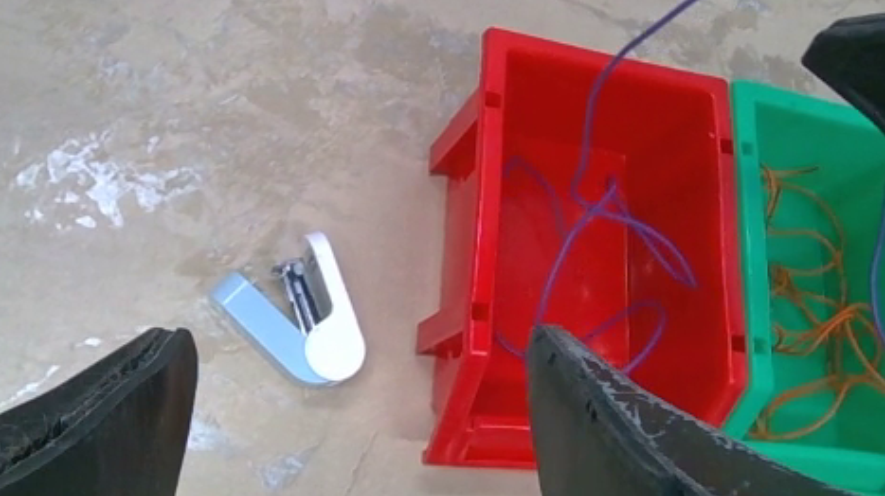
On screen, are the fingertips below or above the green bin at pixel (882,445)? Above.
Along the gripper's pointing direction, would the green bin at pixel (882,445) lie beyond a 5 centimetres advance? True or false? True.
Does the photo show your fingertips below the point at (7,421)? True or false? False.
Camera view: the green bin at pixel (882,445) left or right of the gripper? right
